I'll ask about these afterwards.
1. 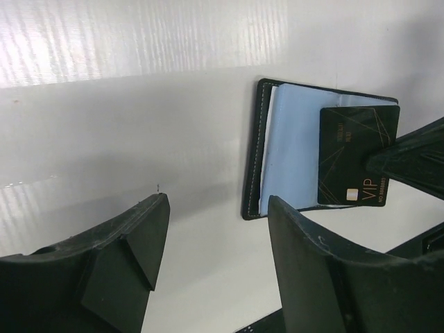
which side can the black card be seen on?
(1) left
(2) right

(2) right

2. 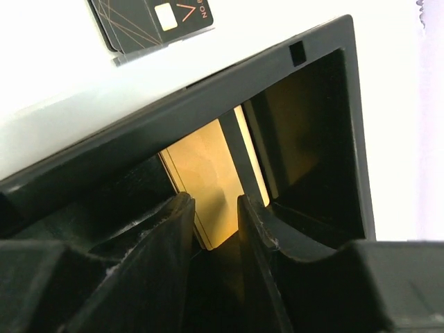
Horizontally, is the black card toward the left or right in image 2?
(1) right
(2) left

(2) left

